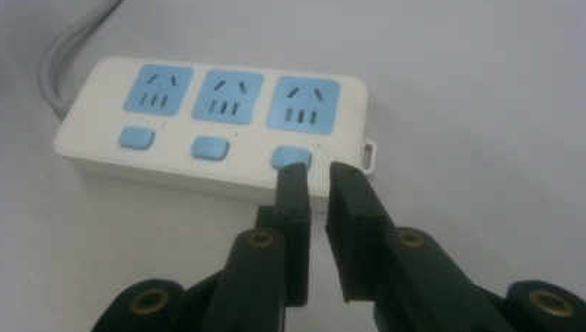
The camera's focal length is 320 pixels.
Prompt: how about the power strip at pixel column 213, row 124, is it farther than 8 centimetres from the camera
Write 1 for yes and 0 for no. If it isn't there, say null.
Response: 1

Prompt: Could you estimate how far the point at column 75, row 290 is from the camera, in centimeters? No need to be exact.
Response: 16 centimetres

